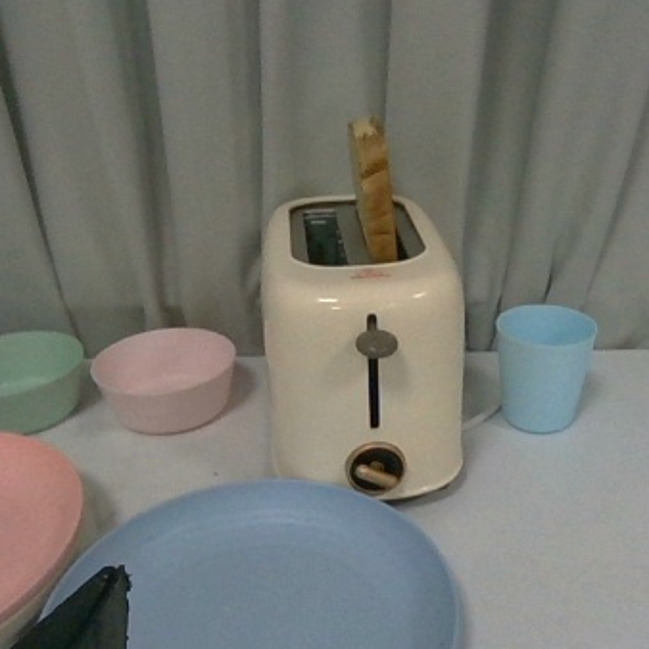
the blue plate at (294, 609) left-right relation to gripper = Left.
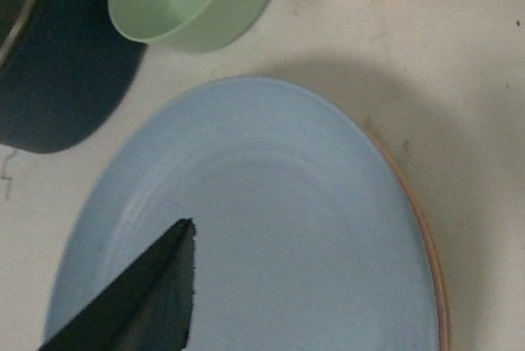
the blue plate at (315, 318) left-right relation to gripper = Left.
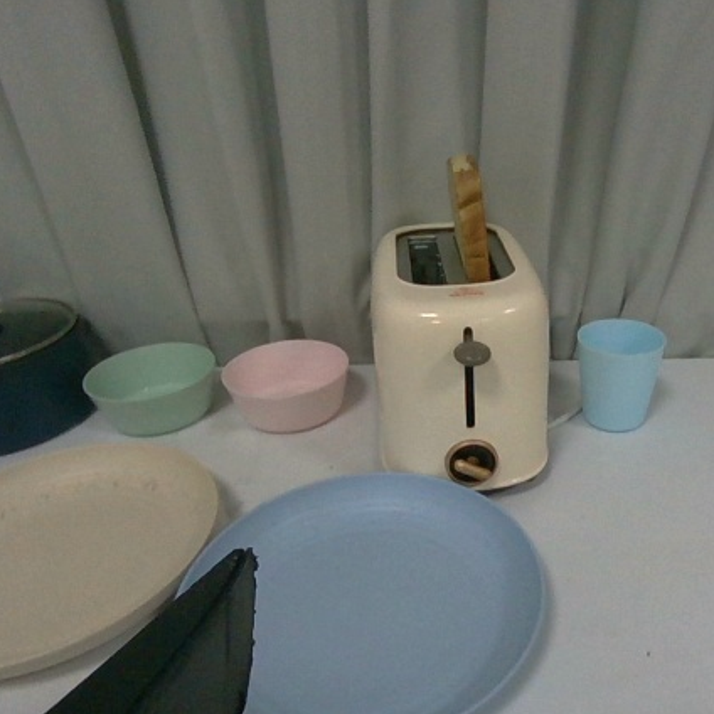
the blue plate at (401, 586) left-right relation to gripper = Left.
